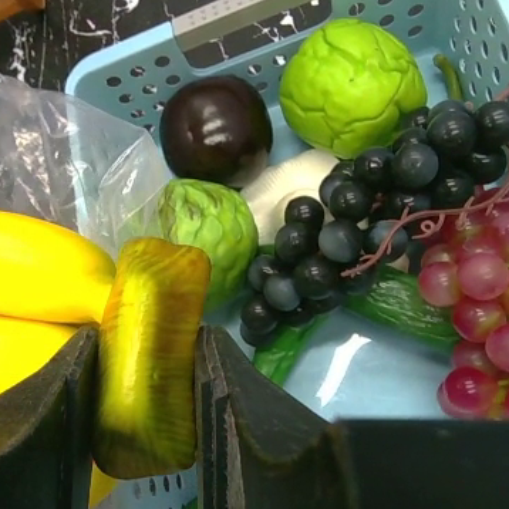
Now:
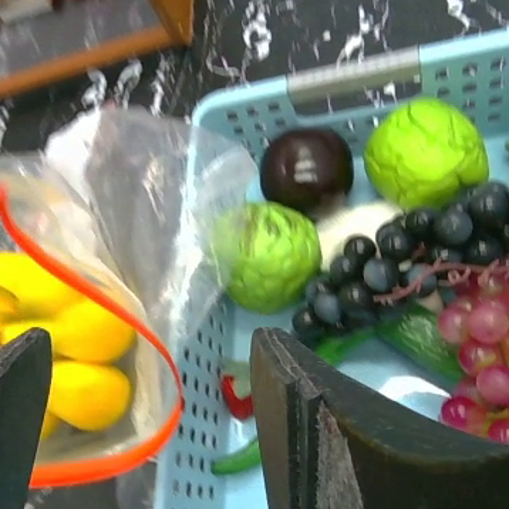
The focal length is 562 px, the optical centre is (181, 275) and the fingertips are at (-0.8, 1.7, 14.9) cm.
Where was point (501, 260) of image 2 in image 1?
[476, 196]
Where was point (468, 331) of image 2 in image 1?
[460, 290]
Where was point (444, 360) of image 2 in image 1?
[432, 328]
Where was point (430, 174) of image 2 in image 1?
[365, 107]
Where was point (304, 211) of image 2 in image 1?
[224, 181]
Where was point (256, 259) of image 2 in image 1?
[183, 251]
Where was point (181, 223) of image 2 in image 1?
[79, 226]
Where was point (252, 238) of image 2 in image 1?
[172, 226]
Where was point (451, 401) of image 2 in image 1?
[454, 376]
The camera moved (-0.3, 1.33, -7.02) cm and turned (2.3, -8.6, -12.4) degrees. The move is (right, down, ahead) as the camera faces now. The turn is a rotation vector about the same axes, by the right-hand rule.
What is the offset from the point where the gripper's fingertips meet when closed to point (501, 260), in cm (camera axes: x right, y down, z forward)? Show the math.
Match in image 1: (476, 196)
Lens distortion: small
With the camera's turn undone = (476, 196) rotated by (-2.3, 8.6, 12.4) degrees = (601, 293)
Parallax in x = 601 − 501 = 100 px
Pixels from centre = 601 − 181 = 420 px
Depth = (focal length × move right − pixels from centre × move ahead) ÷ parallax = (562 × (-0.3) − 420 × (-7.02)) ÷ 100 = (-168.6 − (-2948.4)) ÷ 100 = 2779.8 ÷ 100 = 27.8 cm
Right of the camera ≈ 16.0 cm
Down from the camera ≈ -0.7 cm
From the fingertips = (right, down, depth) − fingertips = (16.0, -0.7, 27.8) − (-0.8, 1.7, 14.9) = (16.8, -2.4, 12.9) cm
If I closed now, would that point be between the fingertips? no
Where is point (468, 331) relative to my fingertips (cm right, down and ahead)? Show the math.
Match in image 1: (460, 290)
Lens distortion: small
With the camera's turn undone = (460, 290) rotated by (-2.3, 8.6, 12.4) degrees = (562, 390)
Parallax in x = 562 − 468 = 94 px
Pixels from centre = 562 − 181 = 381 px
Depth = (focal length × move right − pixels from centre × move ahead) ÷ parallax = (562 × (-0.3) − 381 × (-7.02)) ÷ 94 = (-168.6 − (-2674.62)) ÷ 94 = 2506.02 ÷ 94 = 26.7 cm
Right of the camera = (x − centre x) × depth ÷ focal length = (468 − 181) × 26.7 ÷ 562 = 13.6 cm
Down from the camera = (y − centre y) × depth ÷ focal length = (331 − 275) × 26.7 ÷ 562 = 2.7 cm
From the fingertips = (right, down, depth) − fingertips = (13.6, 2.7, 26.7) − (-0.8, 1.7, 14.9) = (14.4, 1.0, 11.8) cm
If I closed now, would that point be between the fingertips? no
